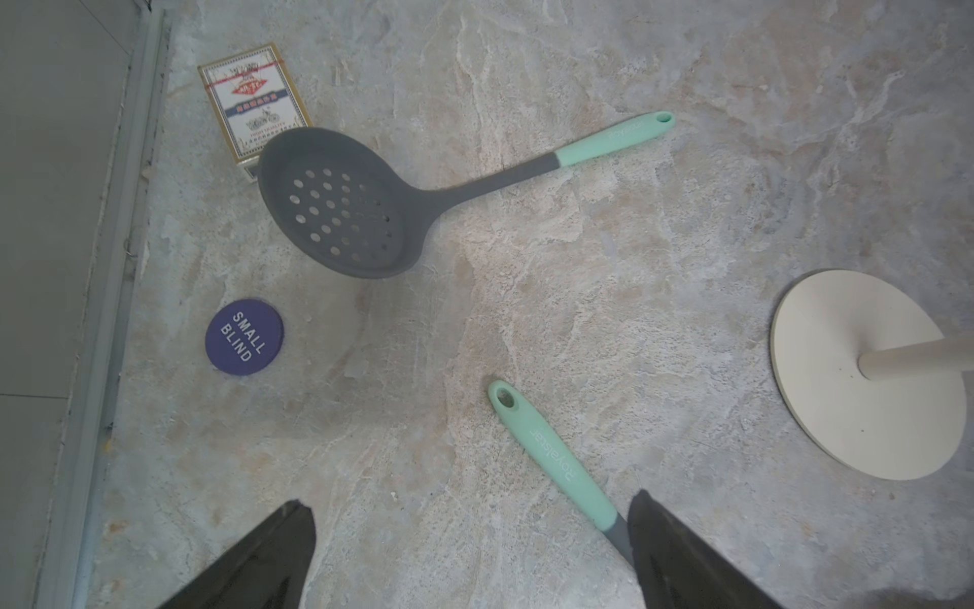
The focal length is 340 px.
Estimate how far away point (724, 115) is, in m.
0.294
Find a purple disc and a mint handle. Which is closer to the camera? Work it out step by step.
Purple disc: pixel (245, 333), depth ≈ 22.0 cm
Mint handle: pixel (644, 128), depth ≈ 27.4 cm
Comparison: 22.0 < 27.4
Answer: purple disc
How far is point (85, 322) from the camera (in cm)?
26.0
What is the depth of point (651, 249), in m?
0.257
